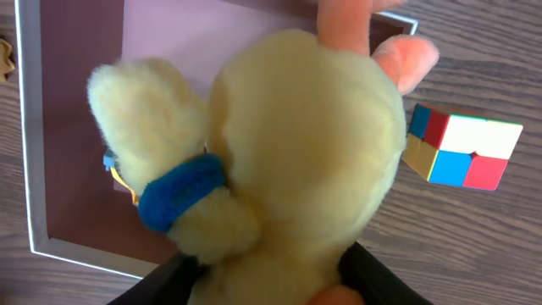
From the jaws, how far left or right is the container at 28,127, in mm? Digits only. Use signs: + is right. -138
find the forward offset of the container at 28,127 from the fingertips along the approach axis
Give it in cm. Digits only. 7.5
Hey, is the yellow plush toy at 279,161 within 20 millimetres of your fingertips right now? No.
